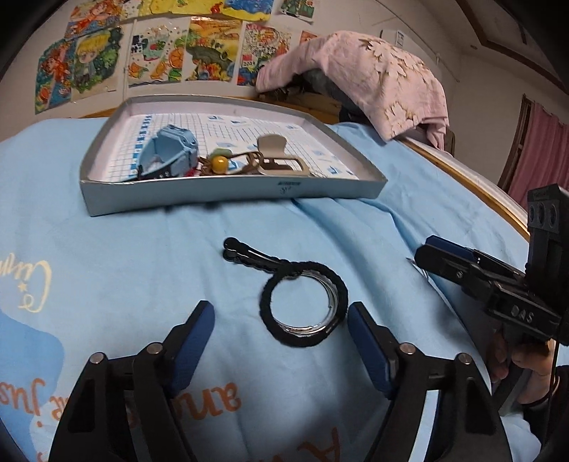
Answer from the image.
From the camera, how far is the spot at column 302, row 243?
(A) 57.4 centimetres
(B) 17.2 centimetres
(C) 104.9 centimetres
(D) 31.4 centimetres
(B) 17.2 centimetres
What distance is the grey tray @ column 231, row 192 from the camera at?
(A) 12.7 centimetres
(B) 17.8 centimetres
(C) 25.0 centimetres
(B) 17.8 centimetres
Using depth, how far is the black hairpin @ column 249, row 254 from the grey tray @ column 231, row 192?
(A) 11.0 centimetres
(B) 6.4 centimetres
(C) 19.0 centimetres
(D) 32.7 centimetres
(B) 6.4 centimetres
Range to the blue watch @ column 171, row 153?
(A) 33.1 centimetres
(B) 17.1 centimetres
(B) 17.1 centimetres
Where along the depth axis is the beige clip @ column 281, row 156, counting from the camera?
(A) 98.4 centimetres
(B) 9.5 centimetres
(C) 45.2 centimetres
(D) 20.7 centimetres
(D) 20.7 centimetres
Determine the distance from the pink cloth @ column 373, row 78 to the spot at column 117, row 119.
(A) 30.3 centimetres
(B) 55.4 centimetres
(B) 55.4 centimetres
